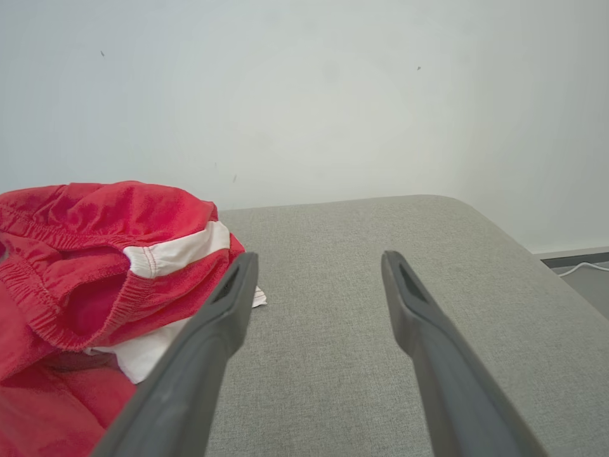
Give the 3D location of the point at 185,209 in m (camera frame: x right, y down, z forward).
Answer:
(-0.102, -0.017, 0.276)

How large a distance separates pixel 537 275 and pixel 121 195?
0.45 meters

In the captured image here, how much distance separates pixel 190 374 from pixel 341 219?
40.8 cm

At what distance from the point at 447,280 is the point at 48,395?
35.0 cm

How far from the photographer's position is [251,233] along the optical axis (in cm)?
43.8

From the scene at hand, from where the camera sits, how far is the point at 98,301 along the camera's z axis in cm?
20.8

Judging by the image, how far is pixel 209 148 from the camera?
2.051ft

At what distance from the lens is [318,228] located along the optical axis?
444 mm

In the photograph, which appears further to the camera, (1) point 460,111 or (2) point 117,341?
(1) point 460,111

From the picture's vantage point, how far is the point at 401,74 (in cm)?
57.6

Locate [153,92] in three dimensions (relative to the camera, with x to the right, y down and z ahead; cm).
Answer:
(-26.8, -24.3, 57.0)

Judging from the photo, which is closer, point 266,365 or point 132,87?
point 266,365

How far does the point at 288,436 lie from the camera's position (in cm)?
22.3

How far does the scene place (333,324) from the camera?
29.5 cm

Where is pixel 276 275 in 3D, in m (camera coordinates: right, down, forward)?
(-0.031, 0.053, 0.352)

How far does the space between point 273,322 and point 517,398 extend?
0.22m

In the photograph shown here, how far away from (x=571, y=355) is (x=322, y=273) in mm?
252

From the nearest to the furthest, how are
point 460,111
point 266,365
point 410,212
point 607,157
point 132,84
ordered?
1. point 266,365
2. point 410,212
3. point 132,84
4. point 460,111
5. point 607,157

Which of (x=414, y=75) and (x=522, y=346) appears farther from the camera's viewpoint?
(x=414, y=75)

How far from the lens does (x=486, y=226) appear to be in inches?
18.01

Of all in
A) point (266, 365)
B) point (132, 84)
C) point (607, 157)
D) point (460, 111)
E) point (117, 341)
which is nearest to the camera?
point (117, 341)

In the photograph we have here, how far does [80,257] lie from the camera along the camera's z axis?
0.22 metres

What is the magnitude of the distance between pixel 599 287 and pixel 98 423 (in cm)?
113.6
